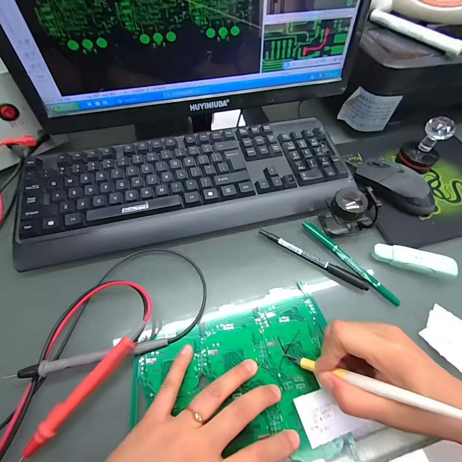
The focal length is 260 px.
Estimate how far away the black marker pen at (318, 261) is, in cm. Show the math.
Opposite edges: (259, 230), (369, 288)
Physical size parallel to the image plane ≈ 15.1 cm
Size in pixels = sqrt((369 - 259)^2 + (288 - 230)^2) = 124 px
Depth = focal length * physical size / size in pixels = 260 * 15.1 / 124 = 31.7 cm
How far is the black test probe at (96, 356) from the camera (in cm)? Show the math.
Opposite edges: (4, 378), (167, 339)
Physical size parallel to the image plane ≈ 15.7 cm
Size in pixels = sqrt((167 - 4)^2 + (378 - 339)^2) = 168 px
Depth = focal length * physical size / size in pixels = 260 * 15.7 / 168 = 24.3 cm
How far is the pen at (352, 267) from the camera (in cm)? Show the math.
Opposite edges: (303, 222), (399, 305)
Physical size parallel to the image plane ≈ 15.4 cm
Size in pixels = sqrt((399 - 303)^2 + (305 - 222)^2) = 127 px
Depth = focal length * physical size / size in pixels = 260 * 15.4 / 127 = 31.5 cm
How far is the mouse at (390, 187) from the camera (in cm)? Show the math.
Opposite edges: (360, 163), (435, 210)
Physical size parallel to the image plane ≈ 12.6 cm
Size in pixels = sqrt((435 - 360)^2 + (210 - 163)^2) = 89 px
Depth = focal length * physical size / size in pixels = 260 * 12.6 / 89 = 36.8 cm
